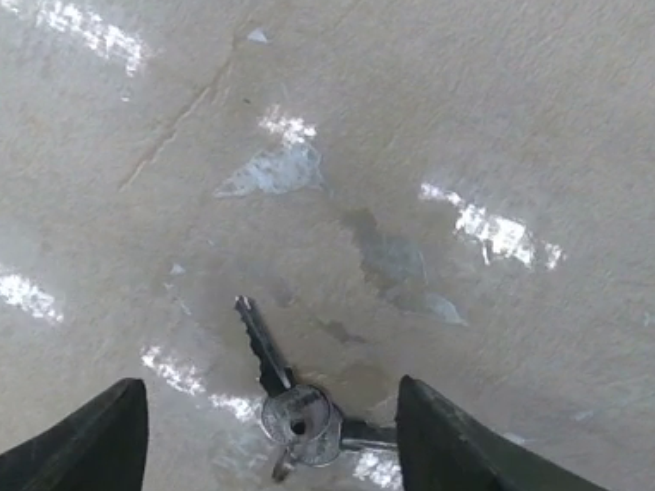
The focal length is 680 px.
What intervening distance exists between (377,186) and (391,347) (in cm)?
4.4

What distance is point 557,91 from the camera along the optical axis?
17.6 centimetres

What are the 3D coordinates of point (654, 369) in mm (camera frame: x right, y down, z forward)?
(87, 33, 183)

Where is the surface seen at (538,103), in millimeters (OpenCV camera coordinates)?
(52, -35, 177)

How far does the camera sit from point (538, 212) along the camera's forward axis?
0.18 m

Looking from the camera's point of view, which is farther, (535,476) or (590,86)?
(590,86)

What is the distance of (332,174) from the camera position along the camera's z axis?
0.18 metres

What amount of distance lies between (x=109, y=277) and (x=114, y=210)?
19 millimetres

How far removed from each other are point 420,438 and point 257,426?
0.08m

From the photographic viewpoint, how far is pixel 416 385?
0.14 metres

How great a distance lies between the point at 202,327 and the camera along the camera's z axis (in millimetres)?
186

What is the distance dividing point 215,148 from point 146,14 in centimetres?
3.8

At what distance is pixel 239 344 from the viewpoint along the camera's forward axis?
18.6 centimetres

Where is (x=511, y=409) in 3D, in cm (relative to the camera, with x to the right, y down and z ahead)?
(5.0, 4.5, 18.6)

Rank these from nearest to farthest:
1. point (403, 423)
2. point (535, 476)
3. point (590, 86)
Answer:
point (535, 476) → point (403, 423) → point (590, 86)

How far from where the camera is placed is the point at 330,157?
0.18 metres

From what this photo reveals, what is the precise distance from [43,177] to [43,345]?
0.05 meters

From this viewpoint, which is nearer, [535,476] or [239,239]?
[535,476]

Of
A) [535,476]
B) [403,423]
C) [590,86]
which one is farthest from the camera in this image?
[590,86]

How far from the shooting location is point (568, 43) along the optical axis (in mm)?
175

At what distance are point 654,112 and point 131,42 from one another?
13.3 cm

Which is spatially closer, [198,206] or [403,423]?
[403,423]

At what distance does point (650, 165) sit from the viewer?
17.7 centimetres
